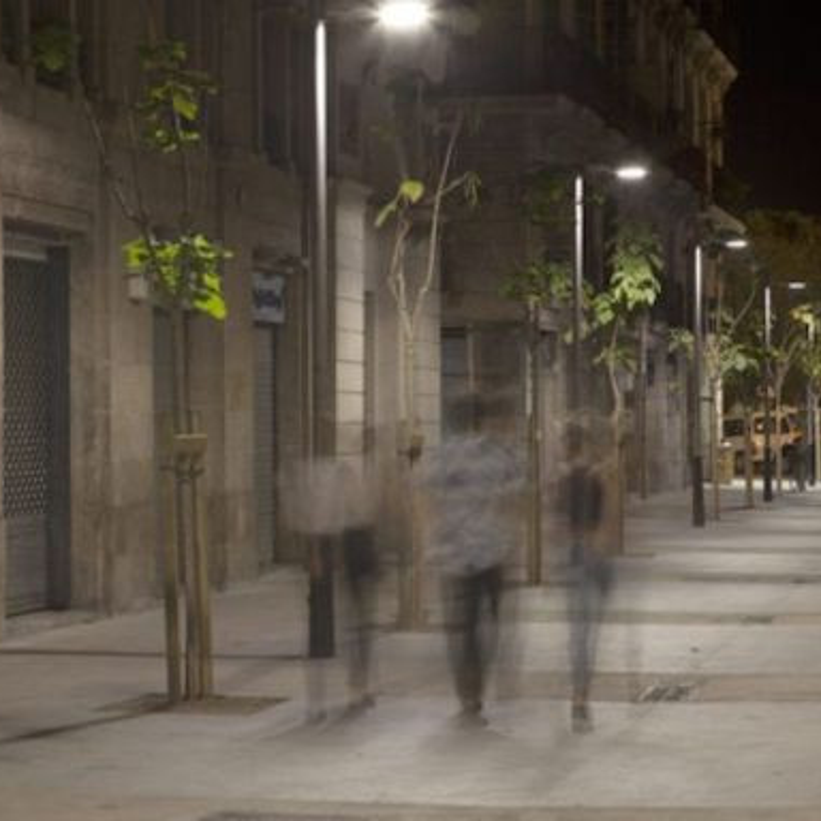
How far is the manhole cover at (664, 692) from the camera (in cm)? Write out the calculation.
Edges: (637, 694), (693, 691)
Actual size ≈ 34.8 cm
Apparent size = √((693 − 637)² + (694 − 691)²) = 56 px
Focal length ≈ 2670 px
Distance from the camera = focal length × actual size / apparent size = 2670 × 34.8 / 56 = 1659.2 cm
